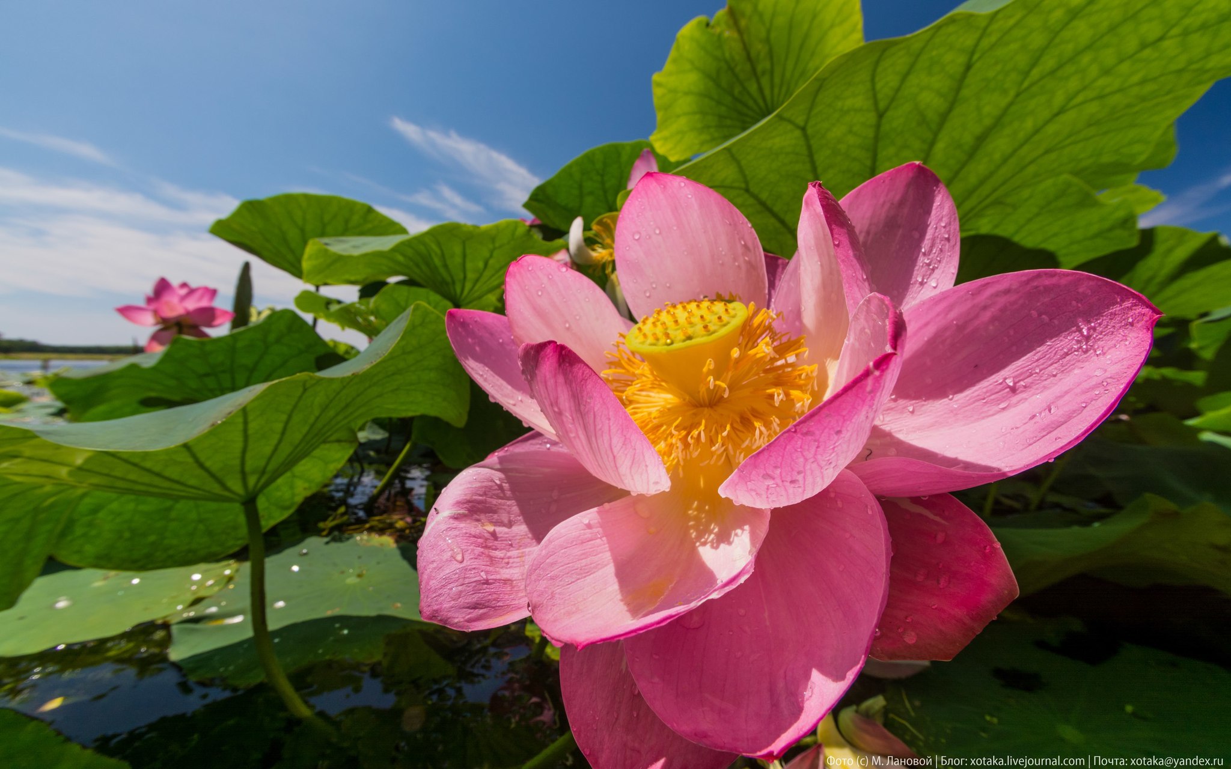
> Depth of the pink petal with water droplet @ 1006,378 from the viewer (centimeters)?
15.5 cm
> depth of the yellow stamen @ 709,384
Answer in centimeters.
20.9 cm
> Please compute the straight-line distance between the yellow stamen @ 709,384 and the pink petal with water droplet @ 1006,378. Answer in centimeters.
8.5 cm
